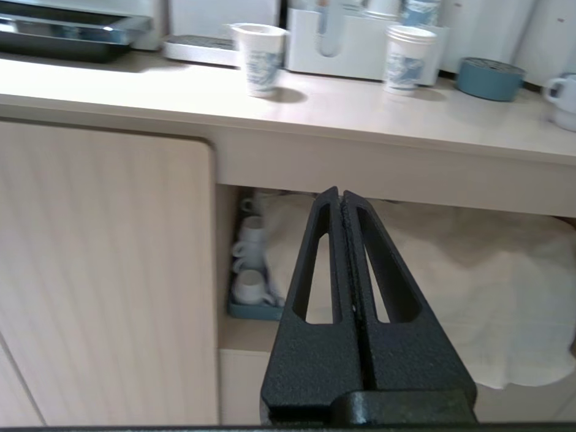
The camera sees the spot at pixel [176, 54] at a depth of 70 cm.
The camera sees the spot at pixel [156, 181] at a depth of 57 cm.
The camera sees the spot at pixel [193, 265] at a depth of 66 cm.
